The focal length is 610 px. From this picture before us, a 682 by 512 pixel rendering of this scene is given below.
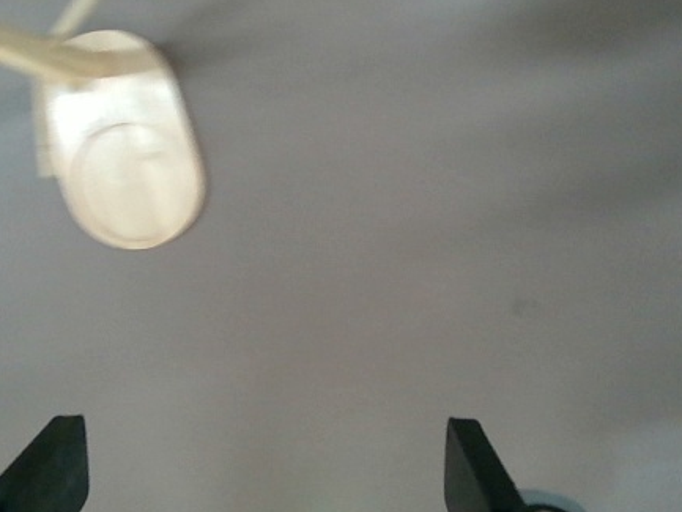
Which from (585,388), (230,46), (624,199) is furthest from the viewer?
(585,388)

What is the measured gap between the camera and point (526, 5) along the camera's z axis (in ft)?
1.964

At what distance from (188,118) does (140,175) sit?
0.244ft

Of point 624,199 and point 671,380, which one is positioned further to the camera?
point 671,380

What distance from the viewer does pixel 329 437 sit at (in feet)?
2.275

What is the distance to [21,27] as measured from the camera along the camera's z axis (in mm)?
569

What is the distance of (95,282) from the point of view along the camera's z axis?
633 millimetres

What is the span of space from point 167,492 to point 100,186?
355 mm

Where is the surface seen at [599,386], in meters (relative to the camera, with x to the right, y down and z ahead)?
(0.285, 0.144, 0.700)

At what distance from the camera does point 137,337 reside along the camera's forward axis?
650 mm

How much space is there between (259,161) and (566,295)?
357 millimetres

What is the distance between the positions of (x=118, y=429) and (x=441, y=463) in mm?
365

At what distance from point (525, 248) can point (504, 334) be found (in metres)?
0.097

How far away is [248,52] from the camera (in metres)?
0.590

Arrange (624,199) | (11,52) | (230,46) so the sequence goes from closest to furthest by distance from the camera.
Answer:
(11,52), (230,46), (624,199)

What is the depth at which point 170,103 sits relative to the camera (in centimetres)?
58.5

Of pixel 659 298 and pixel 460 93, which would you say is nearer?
pixel 460 93

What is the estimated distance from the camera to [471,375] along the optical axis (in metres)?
0.686

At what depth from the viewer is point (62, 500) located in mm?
135

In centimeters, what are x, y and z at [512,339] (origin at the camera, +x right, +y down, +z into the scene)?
(18.5, 9.0, 68.0)

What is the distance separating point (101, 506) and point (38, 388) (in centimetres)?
15.8

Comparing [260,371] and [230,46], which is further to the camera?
[260,371]

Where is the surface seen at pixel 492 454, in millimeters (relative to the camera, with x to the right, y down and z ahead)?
(32, 43, 136)
